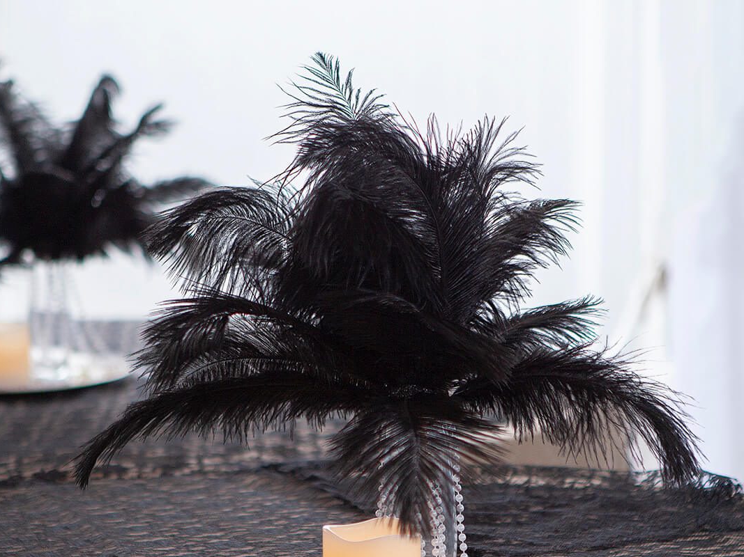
**how far away is the black feather arrangement near 385,309 from the camera in this shot**
1.30 m

